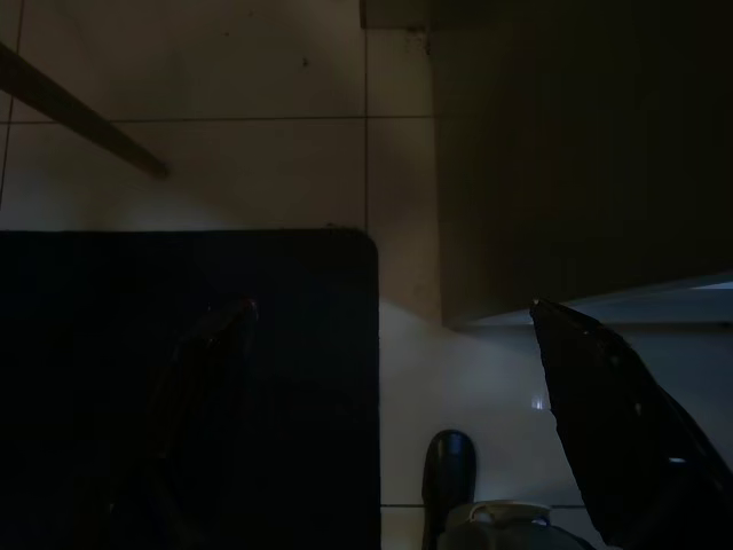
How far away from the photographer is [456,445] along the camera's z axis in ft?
2.074

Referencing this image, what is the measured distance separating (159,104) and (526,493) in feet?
2.776

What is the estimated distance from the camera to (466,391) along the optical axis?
26.08 inches

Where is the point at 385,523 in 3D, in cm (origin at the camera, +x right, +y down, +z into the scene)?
(2.5, 34.9, 63.9)

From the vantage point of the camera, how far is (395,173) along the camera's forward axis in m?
0.721

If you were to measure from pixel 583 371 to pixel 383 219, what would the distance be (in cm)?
63.1

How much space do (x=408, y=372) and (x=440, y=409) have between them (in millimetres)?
69

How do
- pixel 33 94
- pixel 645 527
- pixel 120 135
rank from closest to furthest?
pixel 645 527, pixel 33 94, pixel 120 135

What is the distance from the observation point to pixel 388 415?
0.659 metres

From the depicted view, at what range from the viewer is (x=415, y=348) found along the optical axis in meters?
0.673

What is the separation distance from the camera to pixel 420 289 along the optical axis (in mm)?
688

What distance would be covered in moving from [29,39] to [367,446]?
893mm

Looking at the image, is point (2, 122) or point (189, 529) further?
point (2, 122)

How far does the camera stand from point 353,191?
0.717 m

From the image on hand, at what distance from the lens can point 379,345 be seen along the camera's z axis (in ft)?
2.212

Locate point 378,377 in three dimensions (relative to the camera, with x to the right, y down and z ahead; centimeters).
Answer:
(1.6, 14.9, 66.7)

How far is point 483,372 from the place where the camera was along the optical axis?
0.666m

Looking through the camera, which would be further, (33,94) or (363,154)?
(363,154)

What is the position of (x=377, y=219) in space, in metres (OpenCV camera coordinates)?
(0.015, -0.085, 0.708)

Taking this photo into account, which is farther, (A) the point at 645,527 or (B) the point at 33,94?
(B) the point at 33,94

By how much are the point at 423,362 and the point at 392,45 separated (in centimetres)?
52.0

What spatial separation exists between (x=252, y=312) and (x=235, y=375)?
0.019 m

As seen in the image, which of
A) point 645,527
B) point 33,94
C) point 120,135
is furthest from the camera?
point 120,135
